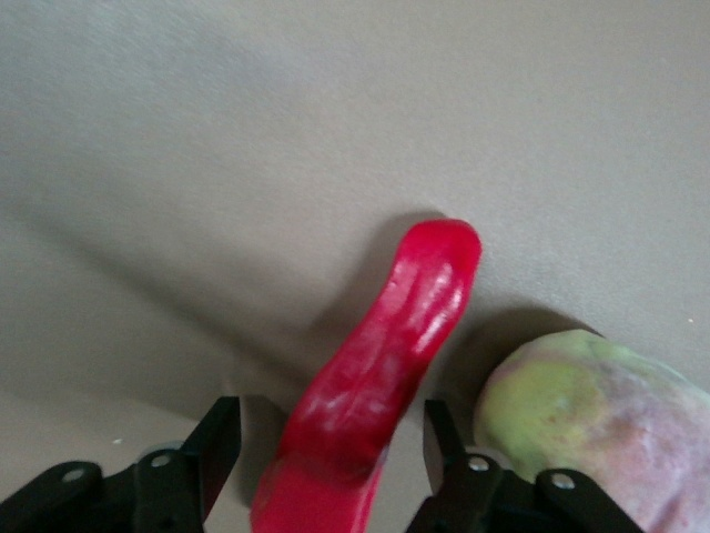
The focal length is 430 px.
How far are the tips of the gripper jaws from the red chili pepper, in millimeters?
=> My estimate: 38 mm.
